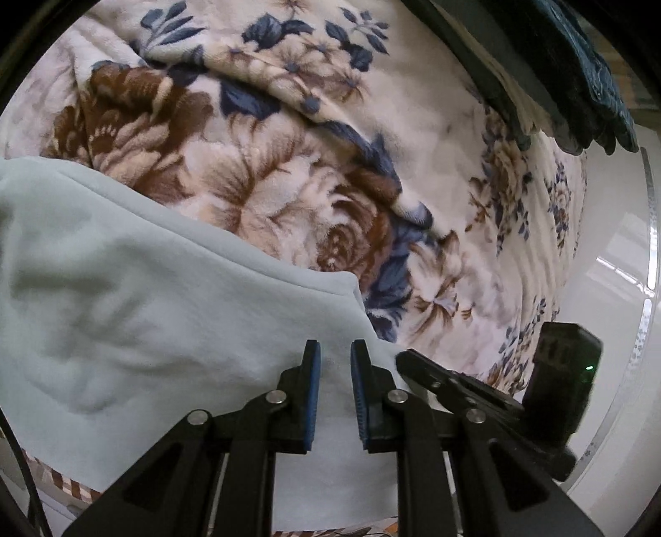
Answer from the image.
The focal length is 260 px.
Prompt: How far does the camera sit from point (x=364, y=211)? Report lengths in m. Answer in a sentence.
Response: From the viewpoint of this photo, point (x=364, y=211) is 0.191 meters away.

Prompt: Quick one: depth of point (x=225, y=251)? Report lengths in m. Answer in a sentence.
Response: Along the camera's viewing axis, point (x=225, y=251) is 0.134 meters out.

Prompt: From this vantage point, how far off is point (x=385, y=331)? Report lengths in m. Answer in a sentence.
Response: Looking through the camera, point (x=385, y=331) is about 0.225 meters away.

Prompt: How far from the camera would you say point (x=289, y=138) is? Report lengths in m. Answer in a sentence.
Response: From the lens, point (x=289, y=138) is about 0.155 meters away.

Prompt: Is point (x=282, y=422) or is point (x=522, y=120) the farther one from the camera? Answer in a sentence.
Response: For point (x=282, y=422) versus point (x=522, y=120), the deeper object is point (x=522, y=120).

Prompt: Depth to point (x=425, y=66), please. Report lengths in m. Answer in a sentence.
Response: From the viewpoint of this photo, point (x=425, y=66) is 0.188 meters away.

Prompt: Estimate the real-world distance between point (x=364, y=211) and point (x=225, y=251). Report lengths in m. Answer in a sentence.
Response: Measured point to point, point (x=364, y=211) and point (x=225, y=251) are 0.107 meters apart.

